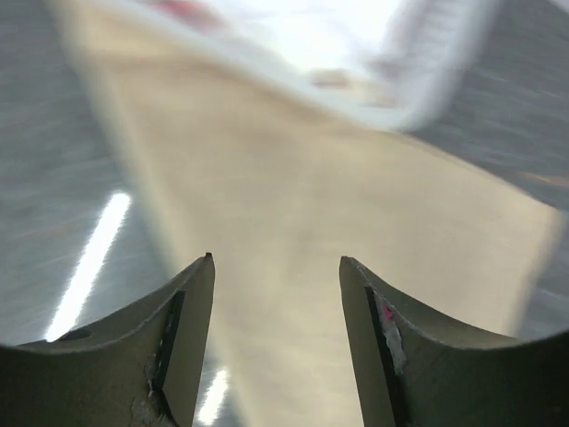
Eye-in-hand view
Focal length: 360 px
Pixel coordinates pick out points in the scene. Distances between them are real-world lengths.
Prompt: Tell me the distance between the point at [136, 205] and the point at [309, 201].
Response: 14.3 centimeters

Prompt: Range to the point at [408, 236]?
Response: 32.5 centimeters

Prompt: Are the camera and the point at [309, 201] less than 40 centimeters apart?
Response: Yes

